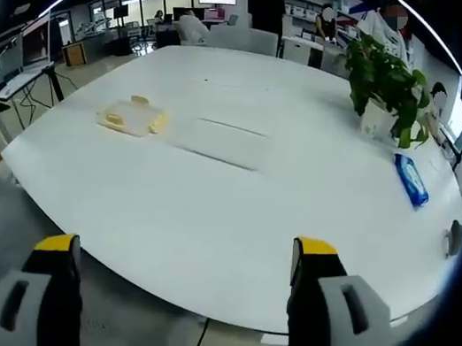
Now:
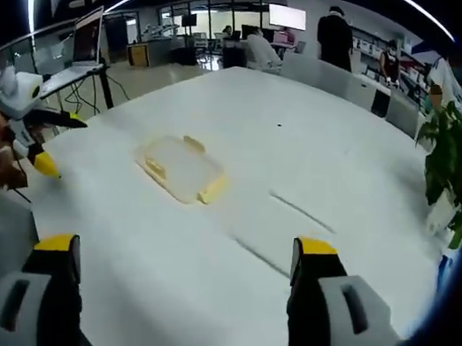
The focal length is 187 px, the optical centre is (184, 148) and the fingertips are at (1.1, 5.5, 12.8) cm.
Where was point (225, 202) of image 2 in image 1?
[169, 129]
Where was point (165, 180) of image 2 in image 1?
[122, 125]
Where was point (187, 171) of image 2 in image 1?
[137, 118]
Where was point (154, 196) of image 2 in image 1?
[115, 139]
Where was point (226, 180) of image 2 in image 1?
[167, 117]
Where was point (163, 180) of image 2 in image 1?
[121, 126]
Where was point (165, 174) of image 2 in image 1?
[122, 121]
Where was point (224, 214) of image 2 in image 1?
[170, 136]
